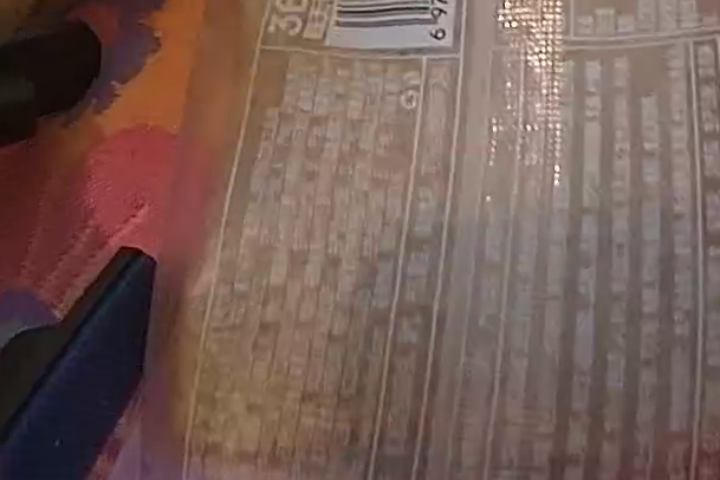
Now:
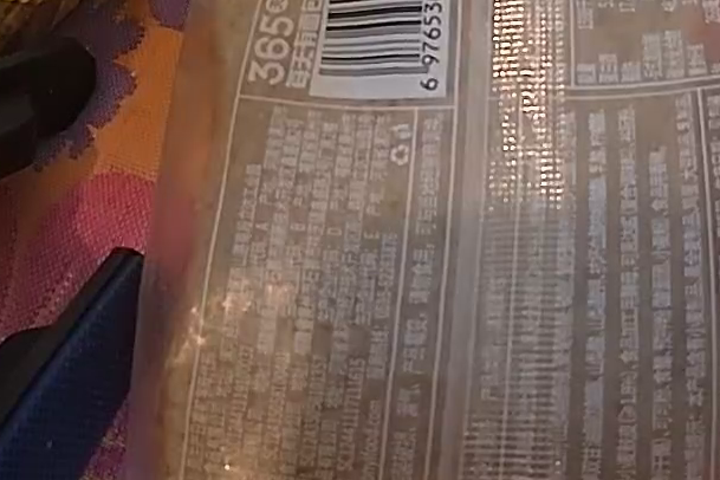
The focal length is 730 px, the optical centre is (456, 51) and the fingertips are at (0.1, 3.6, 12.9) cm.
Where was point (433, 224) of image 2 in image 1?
[437, 163]
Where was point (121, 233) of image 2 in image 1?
[143, 188]
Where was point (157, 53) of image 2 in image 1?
[181, 14]
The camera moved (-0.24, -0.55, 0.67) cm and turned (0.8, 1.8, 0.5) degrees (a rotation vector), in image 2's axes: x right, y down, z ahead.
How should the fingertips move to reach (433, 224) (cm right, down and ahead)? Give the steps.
In image 1: (437, 163)
Lens distortion: small
With the camera's turn undone = (437, 163) rotated by (-0.8, -1.8, -0.5) degrees = (415, 174)
Disparity in y = 174 - 224 = -50 px
Pixels from centre = 174 - 51 = 123 px
Depth = (focal length × move down - pixels from centre × move ahead) / disparity = (730 × (-0.55) - 123 × 0.67) / (-50) = (-401.5 - 82.41) / (-50) = -483.91 / (-50) = 9.7 cm
Right of the camera = (x - centre x) × depth / focal length = (433 - 456) × 9.7 / 730 = -0.3 cm
Down from the camera = (y - centre y) × depth / focal length = (224 - 51) × 9.7 / 730 = 2.3 cm
From the fingertips = (right, down, depth) - fingertips = (-0.3, 2.3, 9.7) - (0.1, 3.6, 12.9) = (-0.4, -1.3, -3.2) cm
Between the fingers? no
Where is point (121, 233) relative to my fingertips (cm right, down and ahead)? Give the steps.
In image 1: (143, 188)
Lens distortion: too large to triangulate
Estimated depth ≈ 11.6 cm
Right of the camera ≈ -5.9 cm
Down from the camera ≈ 3.2 cm
From the fingertips = (right, down, depth) - fingertips = (-5.9, 3.2, 11.6) - (0.1, 3.6, 12.9) = (-6.0, -0.4, -1.3) cm
Between the fingers? no
